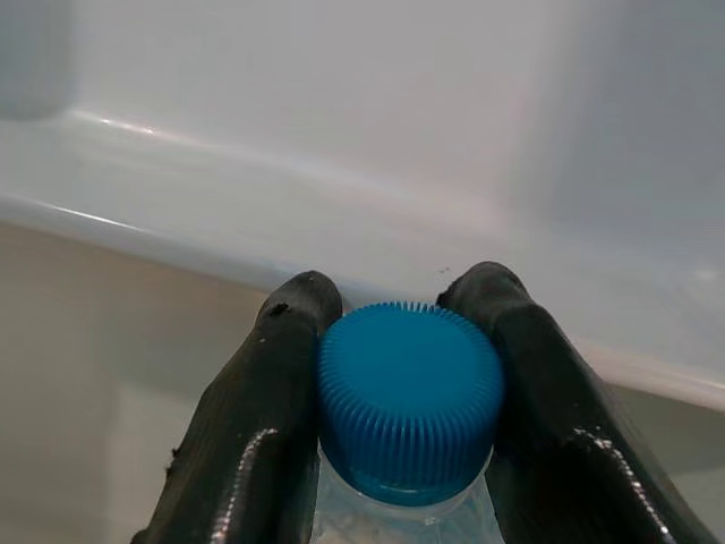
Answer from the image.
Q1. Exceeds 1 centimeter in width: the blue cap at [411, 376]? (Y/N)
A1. Y.

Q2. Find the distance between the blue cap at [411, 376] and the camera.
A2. 6.9 centimeters.

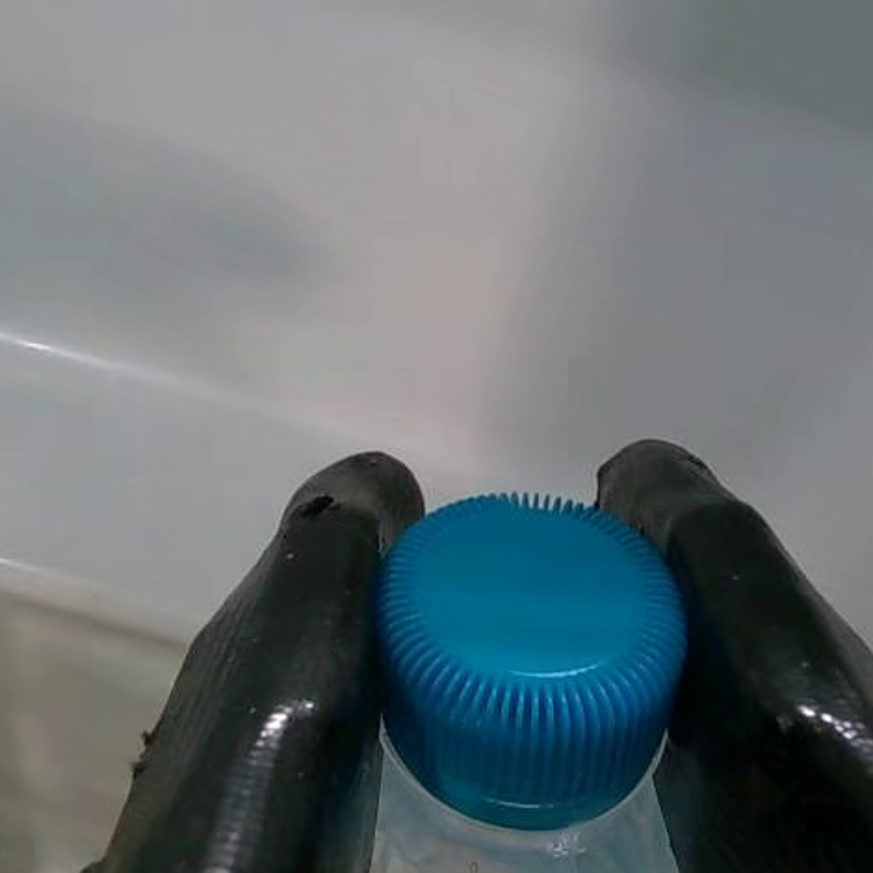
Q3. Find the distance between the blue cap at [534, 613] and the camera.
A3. 6.8 centimeters.

